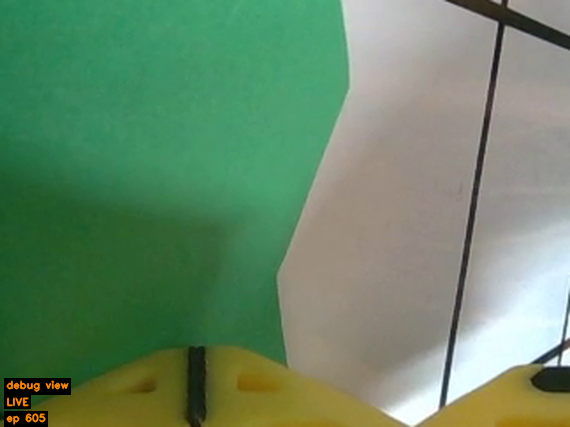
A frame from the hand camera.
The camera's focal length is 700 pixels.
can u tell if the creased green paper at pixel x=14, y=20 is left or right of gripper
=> left
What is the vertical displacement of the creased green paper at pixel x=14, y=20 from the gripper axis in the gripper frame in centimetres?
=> up by 5.2 cm
